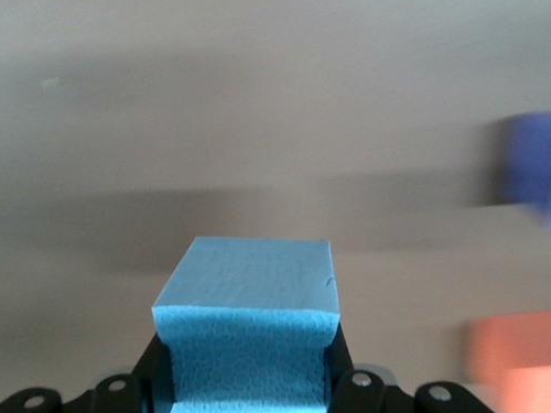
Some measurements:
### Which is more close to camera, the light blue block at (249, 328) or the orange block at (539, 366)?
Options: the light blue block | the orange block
the light blue block

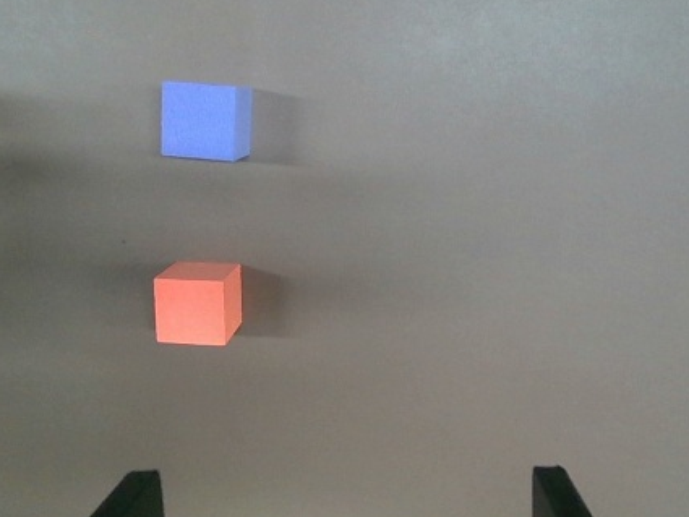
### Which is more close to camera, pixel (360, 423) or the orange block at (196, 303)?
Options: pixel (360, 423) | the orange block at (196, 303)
the orange block at (196, 303)

